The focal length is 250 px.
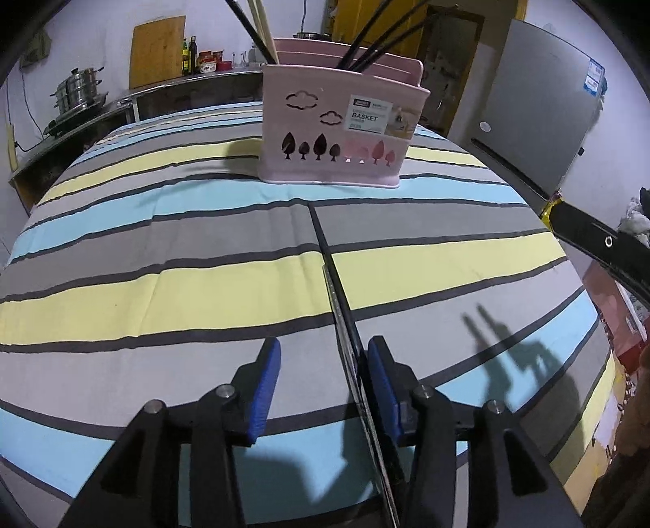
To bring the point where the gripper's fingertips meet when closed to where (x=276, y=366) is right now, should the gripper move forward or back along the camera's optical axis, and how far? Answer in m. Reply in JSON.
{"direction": "back", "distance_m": 0.025}

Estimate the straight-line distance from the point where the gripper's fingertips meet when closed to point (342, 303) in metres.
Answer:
0.03

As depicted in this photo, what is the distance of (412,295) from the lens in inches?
6.10

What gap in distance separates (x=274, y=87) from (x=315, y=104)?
0.04m

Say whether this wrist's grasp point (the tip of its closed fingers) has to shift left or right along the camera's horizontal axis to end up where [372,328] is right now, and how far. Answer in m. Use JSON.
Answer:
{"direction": "right", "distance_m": 0.029}

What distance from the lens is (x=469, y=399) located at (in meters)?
0.12

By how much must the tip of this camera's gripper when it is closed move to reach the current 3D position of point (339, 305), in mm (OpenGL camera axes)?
(11, 20, -13)

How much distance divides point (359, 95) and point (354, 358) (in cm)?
19.2

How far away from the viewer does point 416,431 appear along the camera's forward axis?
0.06 m

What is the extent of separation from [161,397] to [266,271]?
96mm

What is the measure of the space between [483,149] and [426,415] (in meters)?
1.28

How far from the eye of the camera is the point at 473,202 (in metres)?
0.25

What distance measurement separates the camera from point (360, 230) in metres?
0.18

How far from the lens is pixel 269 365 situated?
9.6 cm

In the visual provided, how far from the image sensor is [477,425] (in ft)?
0.19

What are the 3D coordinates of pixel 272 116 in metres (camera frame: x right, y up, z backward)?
(-0.039, 0.131, -0.168)

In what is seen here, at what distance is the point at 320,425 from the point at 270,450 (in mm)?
26

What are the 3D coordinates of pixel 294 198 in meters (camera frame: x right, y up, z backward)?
(-0.022, 0.067, -0.199)

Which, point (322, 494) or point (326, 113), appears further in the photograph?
point (326, 113)

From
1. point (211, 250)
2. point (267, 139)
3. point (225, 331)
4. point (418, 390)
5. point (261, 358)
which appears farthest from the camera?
point (267, 139)

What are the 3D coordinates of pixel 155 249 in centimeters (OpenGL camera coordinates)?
(-11.7, 2.1, -14.8)

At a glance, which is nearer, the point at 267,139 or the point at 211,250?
the point at 211,250

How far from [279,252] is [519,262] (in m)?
0.24

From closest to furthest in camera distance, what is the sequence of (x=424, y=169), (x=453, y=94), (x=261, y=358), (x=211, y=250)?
(x=261, y=358), (x=211, y=250), (x=424, y=169), (x=453, y=94)

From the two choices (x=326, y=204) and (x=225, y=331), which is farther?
(x=326, y=204)

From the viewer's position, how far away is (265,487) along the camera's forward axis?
79 millimetres

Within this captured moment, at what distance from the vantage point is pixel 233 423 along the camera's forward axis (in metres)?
0.06
